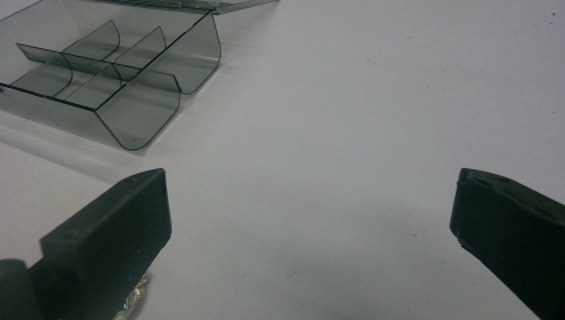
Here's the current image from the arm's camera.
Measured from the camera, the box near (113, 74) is 0.231 m away.
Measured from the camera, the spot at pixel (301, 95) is 0.219 m away.
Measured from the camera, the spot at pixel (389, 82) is 0.220 m away.
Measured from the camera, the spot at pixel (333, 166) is 0.175 m away.
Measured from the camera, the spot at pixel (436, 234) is 0.144 m away.
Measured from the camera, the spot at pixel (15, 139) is 0.219 m away.
